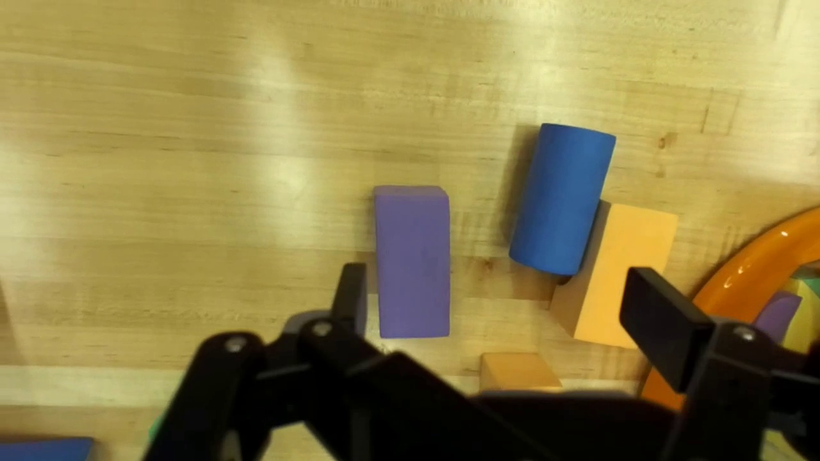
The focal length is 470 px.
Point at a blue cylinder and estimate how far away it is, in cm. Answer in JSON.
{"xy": [573, 149], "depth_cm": 23.2}
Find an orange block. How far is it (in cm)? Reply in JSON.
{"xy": [633, 231], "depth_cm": 24.1}
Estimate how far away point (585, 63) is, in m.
0.258
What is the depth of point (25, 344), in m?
0.272
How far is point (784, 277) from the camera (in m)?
0.253
